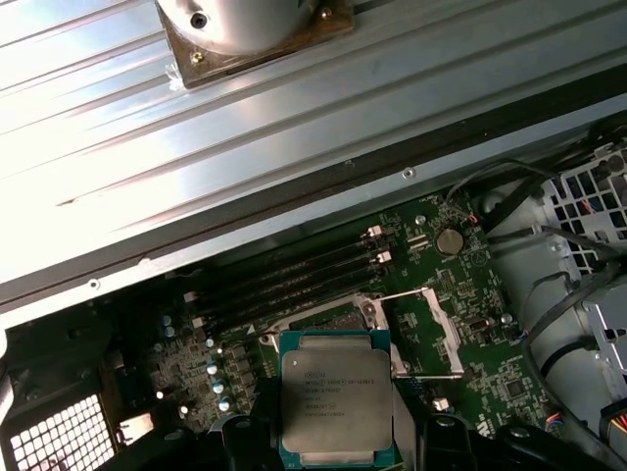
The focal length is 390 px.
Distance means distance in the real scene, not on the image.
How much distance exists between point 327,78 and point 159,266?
0.757 feet

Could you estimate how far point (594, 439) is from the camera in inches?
10.75

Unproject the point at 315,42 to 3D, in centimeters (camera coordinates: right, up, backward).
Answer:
(0.2, 16.5, -32.2)

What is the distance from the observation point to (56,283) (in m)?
0.159

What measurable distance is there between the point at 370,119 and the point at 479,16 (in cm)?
12.7

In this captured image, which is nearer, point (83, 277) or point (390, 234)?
point (83, 277)

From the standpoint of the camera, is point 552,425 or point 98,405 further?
point 552,425

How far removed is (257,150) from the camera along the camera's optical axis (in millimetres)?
322

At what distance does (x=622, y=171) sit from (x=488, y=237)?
0.105 meters

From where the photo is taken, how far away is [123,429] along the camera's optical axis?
0.885ft

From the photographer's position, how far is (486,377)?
0.296 meters

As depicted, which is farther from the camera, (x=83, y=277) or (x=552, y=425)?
(x=552, y=425)

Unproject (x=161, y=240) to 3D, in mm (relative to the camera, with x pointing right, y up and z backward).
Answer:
(-63, 0, -160)

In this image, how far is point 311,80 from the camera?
0.323 metres

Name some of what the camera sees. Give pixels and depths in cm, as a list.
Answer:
- cpu cover (428, 333): 30.0 cm

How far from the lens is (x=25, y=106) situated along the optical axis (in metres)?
0.331

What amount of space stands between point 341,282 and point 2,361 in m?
0.209

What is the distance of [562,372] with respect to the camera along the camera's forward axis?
0.302 m
